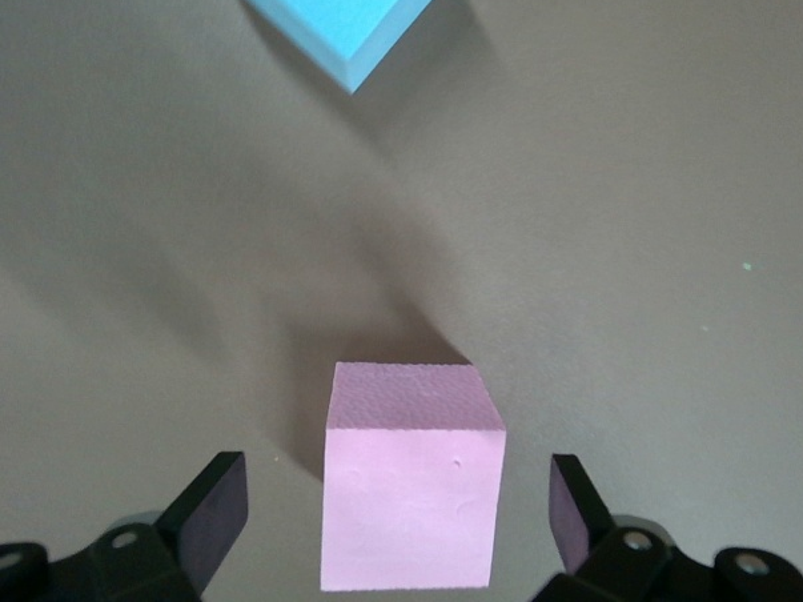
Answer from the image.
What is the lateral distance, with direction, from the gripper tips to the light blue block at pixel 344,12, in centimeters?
Left by 1.2 centimeters.
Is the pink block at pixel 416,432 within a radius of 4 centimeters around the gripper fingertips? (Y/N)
Y.
